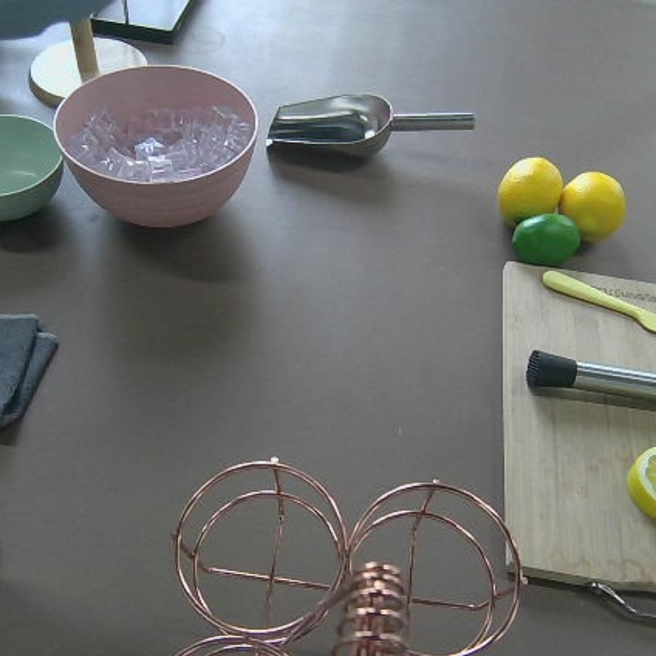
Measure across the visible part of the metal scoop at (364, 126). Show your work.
True span ≈ 23.1 cm
Edges: (271, 126), (474, 126)
Apparent span = 474 - 271 = 203 px
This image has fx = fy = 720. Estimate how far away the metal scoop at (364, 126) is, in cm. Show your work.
Distance from the camera = focal length · true span / apparent span = 720 · 23.1 / 203 = 81.9 cm
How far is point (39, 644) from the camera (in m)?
0.490
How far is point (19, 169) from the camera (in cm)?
77.5
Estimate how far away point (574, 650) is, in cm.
50.9
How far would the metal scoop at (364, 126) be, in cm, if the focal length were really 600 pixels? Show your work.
Distance from the camera = focal length · true span / apparent span = 600 · 23.1 / 203 = 68.3 cm
